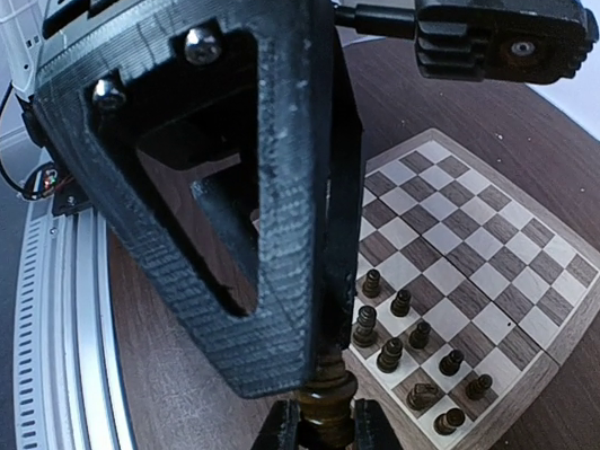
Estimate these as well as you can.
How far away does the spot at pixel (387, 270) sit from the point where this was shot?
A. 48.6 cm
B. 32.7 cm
B.
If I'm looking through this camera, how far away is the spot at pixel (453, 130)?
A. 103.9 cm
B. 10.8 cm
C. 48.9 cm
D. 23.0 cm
C.
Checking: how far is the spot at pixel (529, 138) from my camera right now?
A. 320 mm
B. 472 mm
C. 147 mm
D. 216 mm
B.
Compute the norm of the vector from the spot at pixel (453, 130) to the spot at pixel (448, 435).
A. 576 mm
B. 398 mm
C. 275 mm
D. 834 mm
B.
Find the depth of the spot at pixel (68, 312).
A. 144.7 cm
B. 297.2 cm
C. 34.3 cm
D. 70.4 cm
C.
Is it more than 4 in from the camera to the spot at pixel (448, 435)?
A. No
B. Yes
B.
